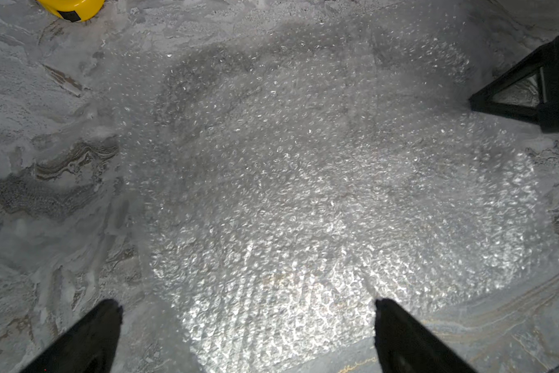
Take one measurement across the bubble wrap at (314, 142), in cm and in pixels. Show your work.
Actual span ≈ 27.8 cm
Endpoints: (273, 33), (373, 297)
Apparent span = sqrt((373 - 273)^2 + (297 - 33)^2) = 282 px
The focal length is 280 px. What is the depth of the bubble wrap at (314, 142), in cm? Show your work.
Distance = focal length * actual span / apparent span = 280 * 27.8 / 282 = 27.6 cm
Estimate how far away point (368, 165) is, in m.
0.288
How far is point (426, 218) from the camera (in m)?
0.281
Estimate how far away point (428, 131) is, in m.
0.301
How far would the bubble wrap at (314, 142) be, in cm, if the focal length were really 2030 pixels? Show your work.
Distance = focal length * actual span / apparent span = 2030 * 27.8 / 282 = 200.1 cm
